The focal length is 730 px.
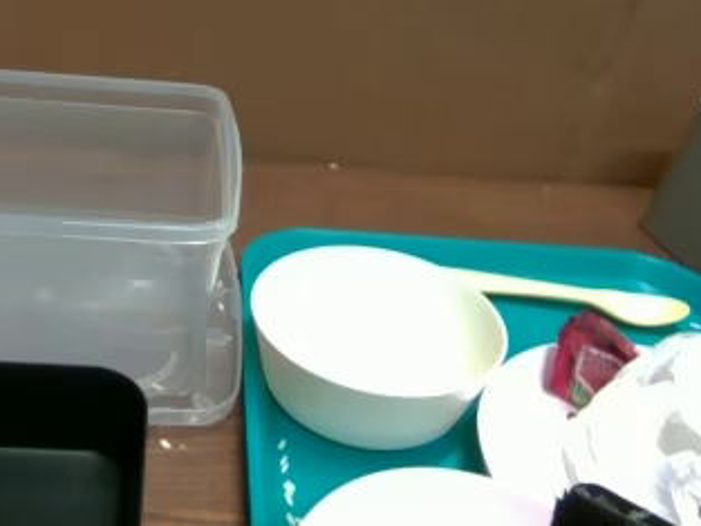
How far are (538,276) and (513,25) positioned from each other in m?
0.210

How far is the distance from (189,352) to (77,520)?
3.52 inches

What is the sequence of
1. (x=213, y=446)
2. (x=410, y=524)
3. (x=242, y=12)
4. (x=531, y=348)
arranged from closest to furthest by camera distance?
(x=410, y=524) → (x=213, y=446) → (x=531, y=348) → (x=242, y=12)

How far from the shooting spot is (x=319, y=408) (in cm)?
32.4

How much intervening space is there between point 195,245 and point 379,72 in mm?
359

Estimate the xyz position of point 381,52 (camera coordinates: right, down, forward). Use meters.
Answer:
(0.022, -0.167, 0.590)

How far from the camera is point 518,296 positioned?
478 mm

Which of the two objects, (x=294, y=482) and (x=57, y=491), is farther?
(x=294, y=482)

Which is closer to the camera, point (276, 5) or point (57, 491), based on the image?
point (57, 491)

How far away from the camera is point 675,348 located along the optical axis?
344 mm

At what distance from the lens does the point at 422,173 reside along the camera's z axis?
644 millimetres

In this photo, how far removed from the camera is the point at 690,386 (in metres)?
0.326

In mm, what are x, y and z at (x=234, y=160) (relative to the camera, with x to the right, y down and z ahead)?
(-55, -49, 340)

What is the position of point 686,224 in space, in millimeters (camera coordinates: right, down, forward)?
(237, -28, 579)

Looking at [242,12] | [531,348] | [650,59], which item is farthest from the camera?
[650,59]

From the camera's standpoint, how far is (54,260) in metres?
0.277

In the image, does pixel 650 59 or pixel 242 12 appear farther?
pixel 650 59

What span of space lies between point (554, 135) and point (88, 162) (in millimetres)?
400

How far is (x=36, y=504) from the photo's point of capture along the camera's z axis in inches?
10.85

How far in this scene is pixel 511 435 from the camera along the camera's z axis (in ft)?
1.128

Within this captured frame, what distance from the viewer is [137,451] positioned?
287mm

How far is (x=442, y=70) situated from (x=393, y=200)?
114 millimetres

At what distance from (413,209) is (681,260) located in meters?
0.193
